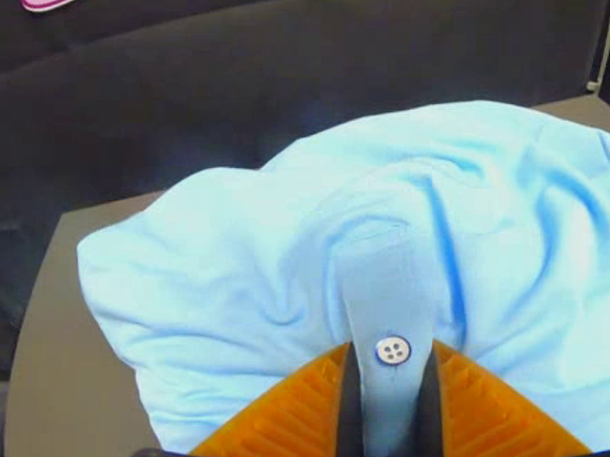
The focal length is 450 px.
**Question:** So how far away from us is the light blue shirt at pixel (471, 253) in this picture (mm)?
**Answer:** 158

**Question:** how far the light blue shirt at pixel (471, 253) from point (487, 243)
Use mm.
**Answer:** 8

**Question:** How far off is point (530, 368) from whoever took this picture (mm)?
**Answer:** 129

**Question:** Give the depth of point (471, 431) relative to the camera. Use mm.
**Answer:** 92

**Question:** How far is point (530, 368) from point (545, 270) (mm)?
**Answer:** 45

